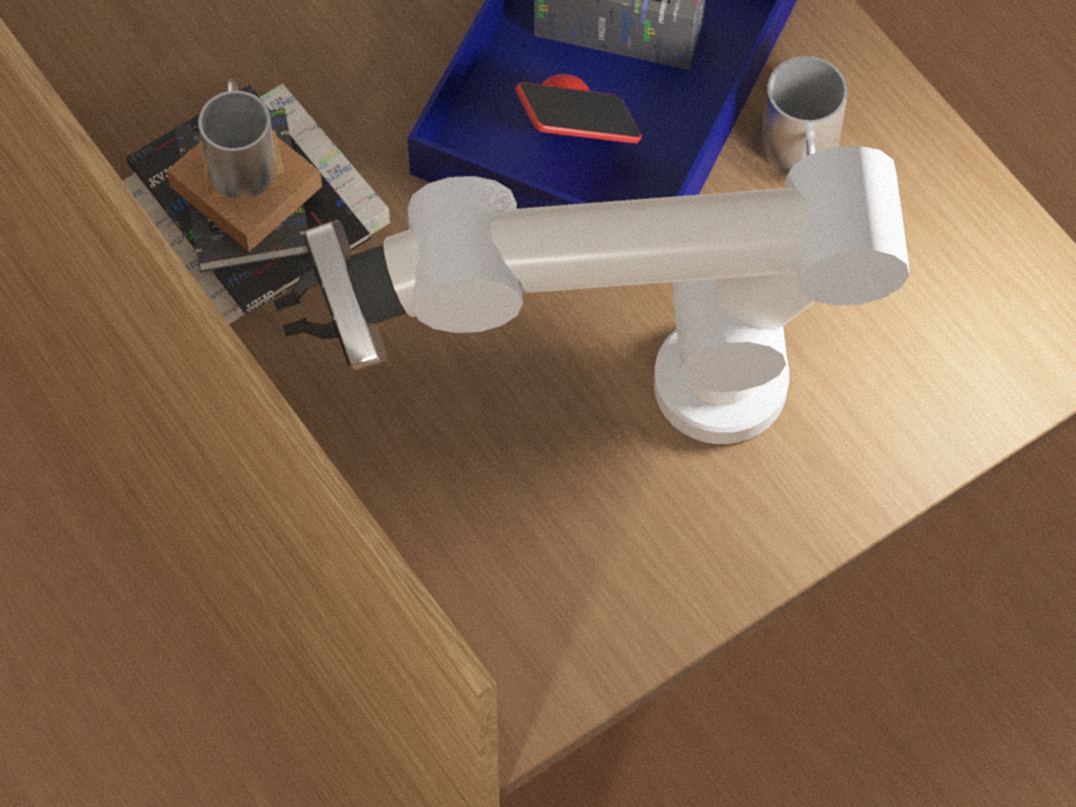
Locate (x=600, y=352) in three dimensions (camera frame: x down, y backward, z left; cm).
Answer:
(-5.4, -326.7, -6.7)

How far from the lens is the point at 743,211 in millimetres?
2949

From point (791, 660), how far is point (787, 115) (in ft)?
3.123

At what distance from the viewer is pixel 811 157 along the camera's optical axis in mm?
2956

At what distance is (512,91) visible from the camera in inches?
134.57

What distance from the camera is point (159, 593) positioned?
13.194ft

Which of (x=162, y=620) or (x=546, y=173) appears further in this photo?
(x=162, y=620)

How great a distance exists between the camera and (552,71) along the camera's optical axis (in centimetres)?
343.0

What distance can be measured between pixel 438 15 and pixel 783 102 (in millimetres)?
408

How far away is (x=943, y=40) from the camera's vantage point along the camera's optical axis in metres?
4.430

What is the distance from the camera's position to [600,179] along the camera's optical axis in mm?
3364

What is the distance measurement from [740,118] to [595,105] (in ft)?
0.600

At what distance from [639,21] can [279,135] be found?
417mm

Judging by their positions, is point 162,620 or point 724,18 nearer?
point 724,18

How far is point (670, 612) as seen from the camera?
312.7 cm

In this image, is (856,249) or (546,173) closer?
(856,249)

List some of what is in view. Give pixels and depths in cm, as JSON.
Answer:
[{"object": "mug", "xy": [802, 110], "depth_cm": 340.4}]

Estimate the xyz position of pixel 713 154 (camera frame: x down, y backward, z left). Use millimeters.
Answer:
(-272, -3347, -192)
